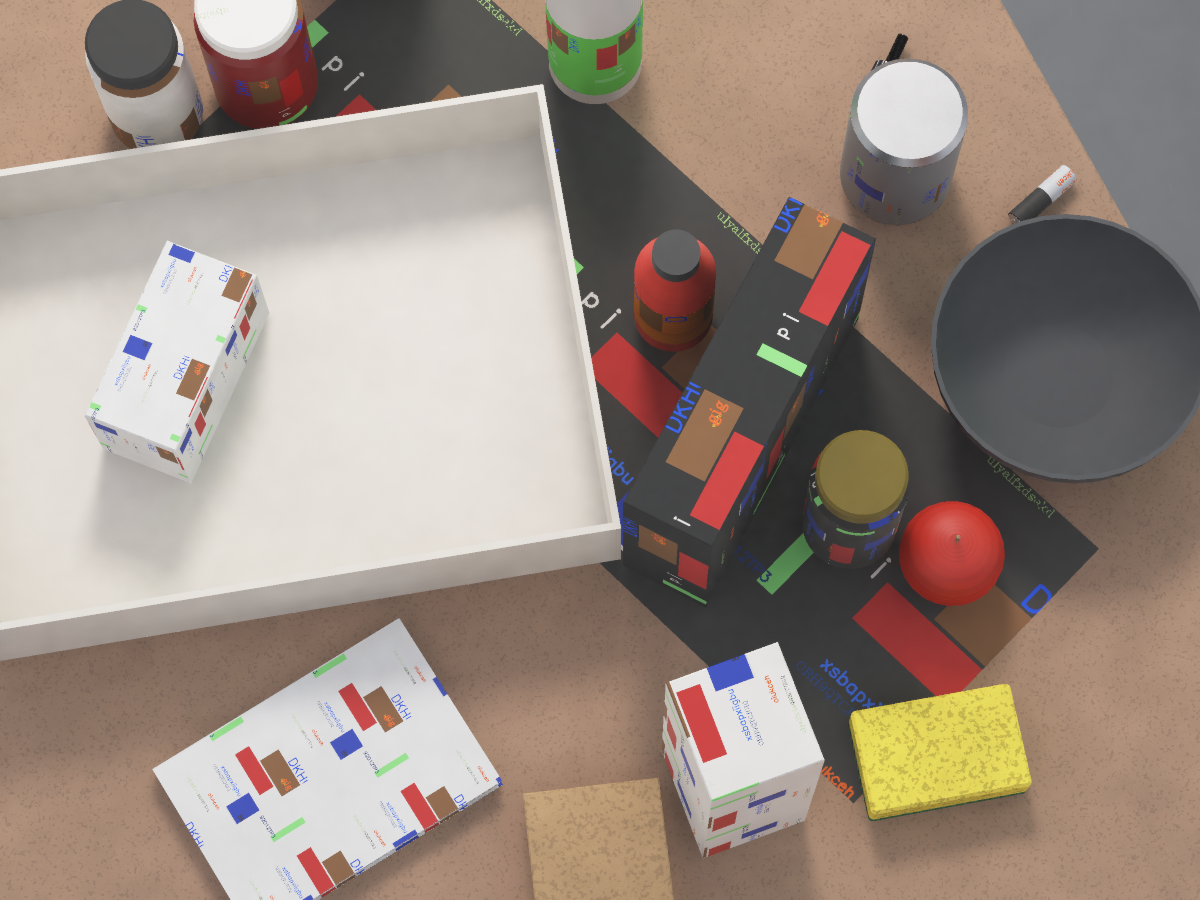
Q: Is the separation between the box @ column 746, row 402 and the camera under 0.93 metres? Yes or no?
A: no
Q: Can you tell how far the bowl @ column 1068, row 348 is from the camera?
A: Approximately 2.01 metres.
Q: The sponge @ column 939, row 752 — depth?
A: Around 1.91 metres.
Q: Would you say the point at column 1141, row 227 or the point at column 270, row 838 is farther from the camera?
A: the point at column 1141, row 227
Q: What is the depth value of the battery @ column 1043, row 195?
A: Estimated at 2.03 metres.
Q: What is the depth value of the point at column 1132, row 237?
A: 1.97 metres.
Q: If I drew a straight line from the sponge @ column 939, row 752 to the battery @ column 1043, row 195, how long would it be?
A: ~0.38 metres
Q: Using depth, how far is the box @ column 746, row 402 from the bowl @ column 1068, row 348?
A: About 0.27 metres, straight-line.
